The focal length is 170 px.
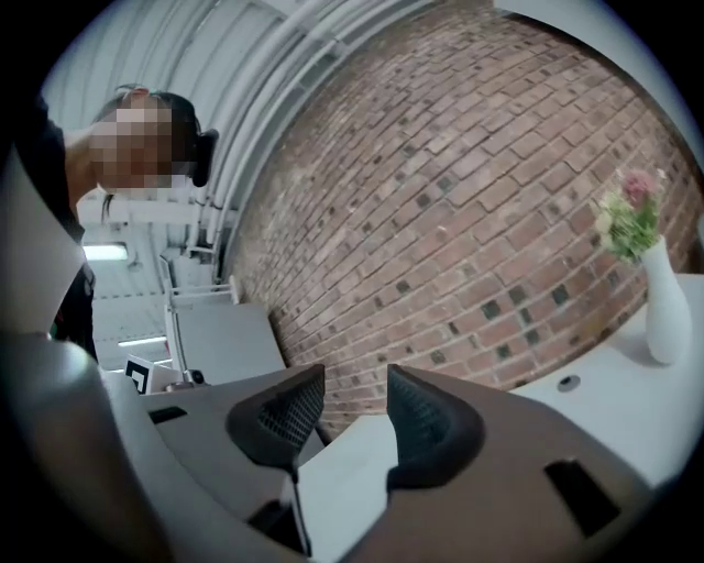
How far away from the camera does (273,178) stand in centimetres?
102.1

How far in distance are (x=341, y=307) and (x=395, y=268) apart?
0.280 meters

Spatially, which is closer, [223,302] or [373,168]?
[373,168]

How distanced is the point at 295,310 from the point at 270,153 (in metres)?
1.297

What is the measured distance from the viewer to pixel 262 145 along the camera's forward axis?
102.6 centimetres

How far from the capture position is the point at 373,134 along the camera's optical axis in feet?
1.744

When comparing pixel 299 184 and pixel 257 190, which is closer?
pixel 299 184

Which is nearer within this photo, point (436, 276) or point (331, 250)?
point (436, 276)

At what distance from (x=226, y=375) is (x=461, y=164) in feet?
4.170

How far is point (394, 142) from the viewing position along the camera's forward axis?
48.7 cm

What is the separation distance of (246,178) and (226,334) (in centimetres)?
138.5

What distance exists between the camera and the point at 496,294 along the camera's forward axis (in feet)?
1.155

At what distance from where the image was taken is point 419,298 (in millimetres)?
480

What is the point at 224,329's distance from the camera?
2.462ft

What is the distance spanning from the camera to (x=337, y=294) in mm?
687

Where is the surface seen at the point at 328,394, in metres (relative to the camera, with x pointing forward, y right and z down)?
(0.772, -0.136, 0.583)

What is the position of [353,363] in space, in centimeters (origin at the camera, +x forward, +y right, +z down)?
(65.2, -0.3, 33.5)
